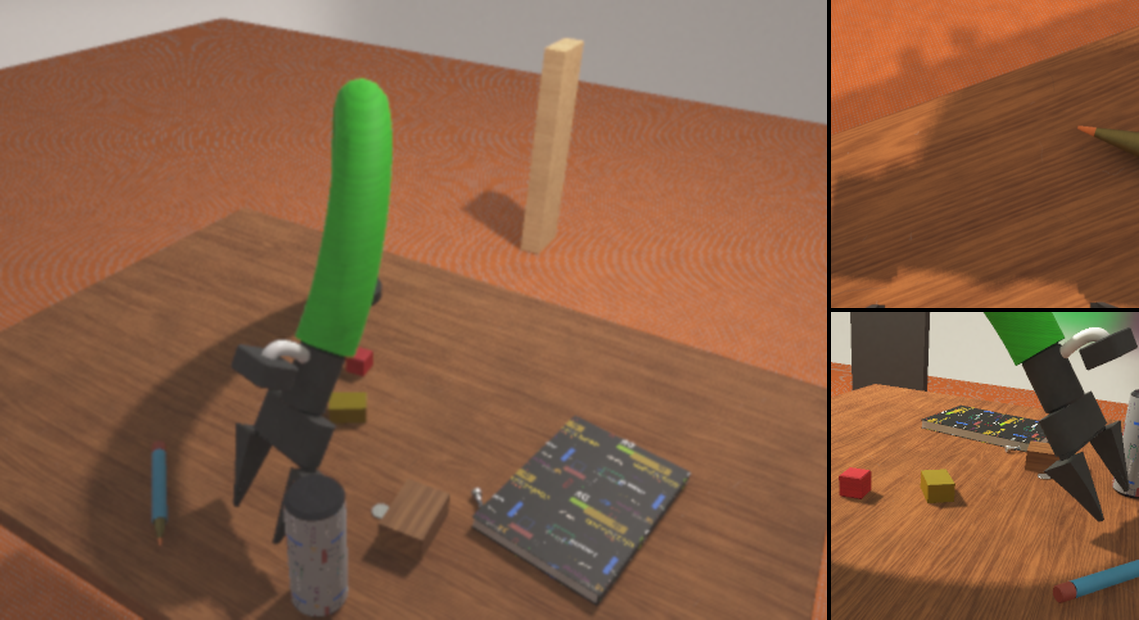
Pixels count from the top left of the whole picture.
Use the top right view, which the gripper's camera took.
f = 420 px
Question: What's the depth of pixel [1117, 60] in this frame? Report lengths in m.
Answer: About 0.226 meters.

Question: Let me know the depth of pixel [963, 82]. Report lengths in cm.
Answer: About 120.4 centimeters.

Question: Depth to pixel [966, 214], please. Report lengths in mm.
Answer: About 190 millimeters.

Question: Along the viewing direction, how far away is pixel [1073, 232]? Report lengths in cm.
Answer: About 18.1 centimeters.

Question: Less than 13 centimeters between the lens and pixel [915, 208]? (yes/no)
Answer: No.

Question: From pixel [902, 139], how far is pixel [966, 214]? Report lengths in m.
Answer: About 0.054 meters.

